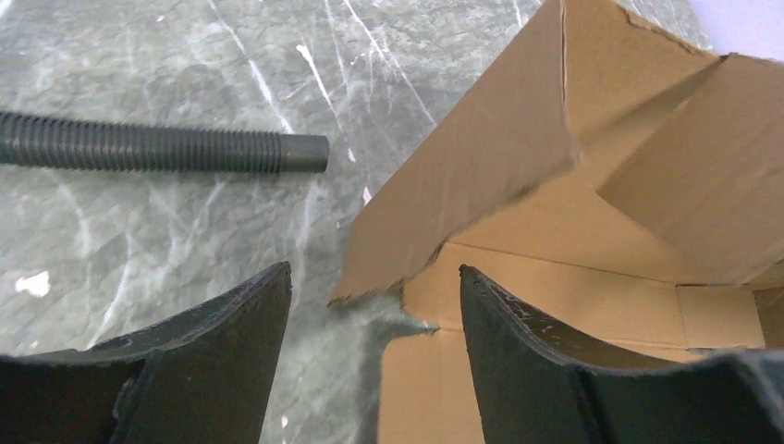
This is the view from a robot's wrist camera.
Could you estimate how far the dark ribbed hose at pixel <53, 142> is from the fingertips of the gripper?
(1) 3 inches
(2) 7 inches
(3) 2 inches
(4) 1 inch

(2)

